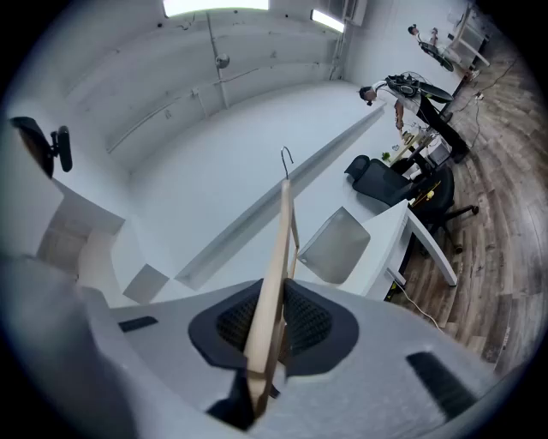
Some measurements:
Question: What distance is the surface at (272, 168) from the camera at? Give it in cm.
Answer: 116.2 centimetres

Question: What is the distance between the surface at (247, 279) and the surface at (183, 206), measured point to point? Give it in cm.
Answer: 84.8 centimetres

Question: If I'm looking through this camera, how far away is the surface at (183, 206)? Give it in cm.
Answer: 101.4 centimetres

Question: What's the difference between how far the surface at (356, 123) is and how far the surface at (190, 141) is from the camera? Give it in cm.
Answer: 24.1 centimetres

